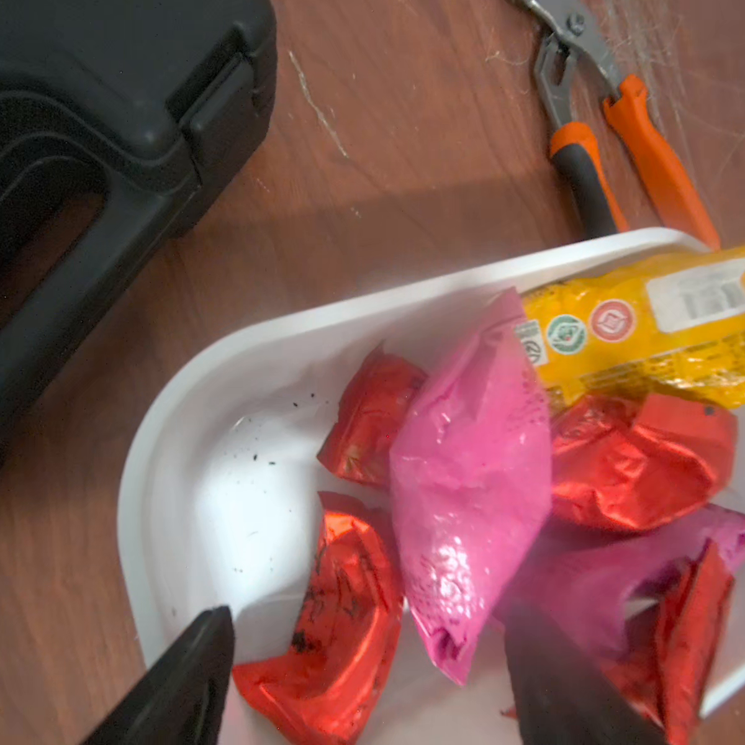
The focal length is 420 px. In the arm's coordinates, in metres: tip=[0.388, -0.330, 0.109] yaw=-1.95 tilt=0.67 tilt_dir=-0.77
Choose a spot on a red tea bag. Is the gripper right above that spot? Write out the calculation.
Red tea bag: pixel (333, 599)
Going straight down, the gripper lands at: (324, 550)
Error right in the image ≈ 0.004 m
Error up in the image ≈ -0.017 m
Image right, in the arm's axes = (cos(yaw), sin(yaw)) = (cos(-1.95), sin(-1.95)) = (-0.370, -0.929)
Image up, in the arm's axes = (-sin(yaw), cos(yaw)) = (0.929, -0.370)
Move = error right × image right + error up × image up = 0.004 × (-0.370, -0.929) + (-0.017) × (0.929, -0.370) = (-0.017, 0.003) m
Goal = tip + move = (0.388, -0.330) + (-0.017, 0.003) = (0.371, -0.327) m
Length of the move = √((-0.017)² + 0.003²) = 0.017 m
Lined up (within 0.02 m)? 0.017 < 0.02, so yes
